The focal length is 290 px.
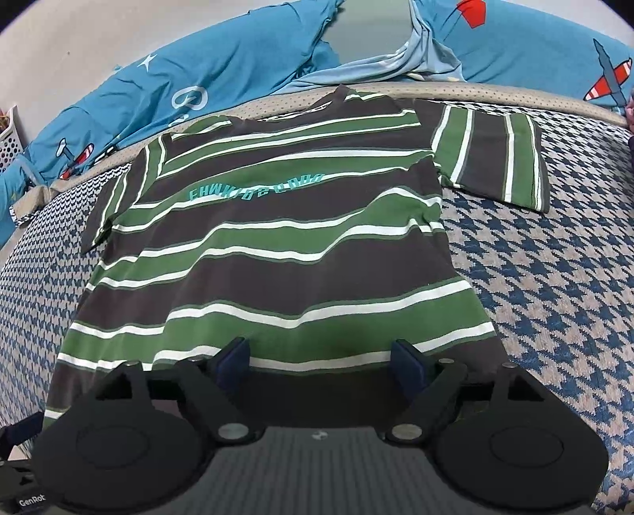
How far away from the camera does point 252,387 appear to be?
0.154 meters

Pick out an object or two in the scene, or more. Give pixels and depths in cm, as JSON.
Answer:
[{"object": "T-shirt", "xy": [301, 254], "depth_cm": 21.5}]

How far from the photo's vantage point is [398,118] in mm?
292

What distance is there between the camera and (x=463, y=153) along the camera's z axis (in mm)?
241

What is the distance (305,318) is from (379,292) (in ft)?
0.158

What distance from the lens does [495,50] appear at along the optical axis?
28.6 centimetres

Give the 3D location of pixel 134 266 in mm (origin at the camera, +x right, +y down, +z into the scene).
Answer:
(-182, -8, 251)

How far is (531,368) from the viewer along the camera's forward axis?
131 mm

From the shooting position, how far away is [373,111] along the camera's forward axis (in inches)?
12.25

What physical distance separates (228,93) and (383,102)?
0.250m

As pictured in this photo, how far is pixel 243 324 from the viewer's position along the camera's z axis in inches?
7.11

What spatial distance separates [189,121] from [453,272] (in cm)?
46.0

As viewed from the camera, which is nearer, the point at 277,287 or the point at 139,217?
the point at 277,287

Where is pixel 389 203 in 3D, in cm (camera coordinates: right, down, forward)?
(5.1, -5.1, 20.4)

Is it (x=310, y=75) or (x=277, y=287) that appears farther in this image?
(x=310, y=75)

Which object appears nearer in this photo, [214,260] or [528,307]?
[528,307]

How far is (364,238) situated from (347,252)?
15mm

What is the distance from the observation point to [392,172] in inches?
9.44
